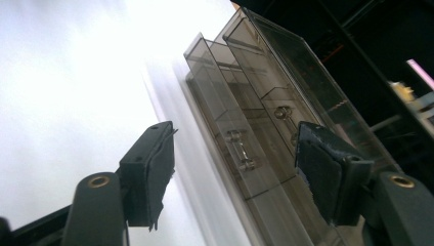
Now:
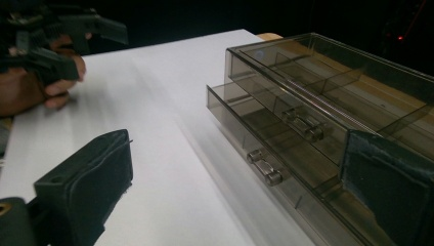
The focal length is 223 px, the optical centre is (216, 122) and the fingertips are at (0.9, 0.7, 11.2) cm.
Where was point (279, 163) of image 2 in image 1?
[257, 151]
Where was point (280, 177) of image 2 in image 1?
[252, 165]
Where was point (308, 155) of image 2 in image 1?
[272, 141]
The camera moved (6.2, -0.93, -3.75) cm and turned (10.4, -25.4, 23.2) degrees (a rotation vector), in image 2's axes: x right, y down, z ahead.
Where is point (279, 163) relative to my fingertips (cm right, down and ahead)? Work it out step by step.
Same point in image 1: (257, 151)
Lens distortion: small
Corrected for the turn = (257, 151) rotated by (-10.4, 25.4, -23.2) degrees = (399, 157)
Shift in x = 399 - 279 = 120 px
Pixels from centre = 399 - 216 = 183 px
Depth = (focal length · move right - pixels from centre · move ahead) / shift = (223 · 6.2 - 183 · (-3.75)) / 120 = (1382.6 - (-686.25)) / 120 = 2068.85 / 120 = 17.2 cm
Right of the camera = (x - centre x) · depth / focal length = (279 - 216) · 17.2 / 223 = 4.9 cm
Down from the camera = (y - centre y) · depth / focal length = (163 - 122) · 17.2 / 223 = 3.2 cm
Offset = (right, down, depth) - fingertips = (4.9, 3.2, 17.2) - (0.9, 0.7, 11.2) = (4.0, 2.5, 6.0) cm
Would the fingertips close on that exact spot? no
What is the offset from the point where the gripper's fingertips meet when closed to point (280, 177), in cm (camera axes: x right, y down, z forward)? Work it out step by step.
Same point in image 1: (252, 165)
Lens distortion: small
Corrected for the turn = (252, 165) rotated by (-10.4, 25.4, -23.2) degrees = (402, 176)
Shift in x = 402 - 280 = 122 px
Pixels from centre = 402 - 216 = 186 px
Depth = (focal length · move right - pixels from centre · move ahead) / shift = (223 · 6.2 - 186 · (-3.75)) / 122 = (1382.6 - (-697.5)) / 122 = 2080.1 / 122 = 17.1 cm
Right of the camera = (x - centre x) · depth / focal length = (280 - 216) · 17.1 / 223 = 4.9 cm
Down from the camera = (y - centre y) · depth / focal length = (177 - 122) · 17.1 / 223 = 4.2 cm
Offset = (right, down, depth) - fingertips = (4.9, 4.2, 17.1) - (0.9, 0.7, 11.2) = (4.0, 3.5, 5.9) cm
Would the fingertips close on that exact spot? no
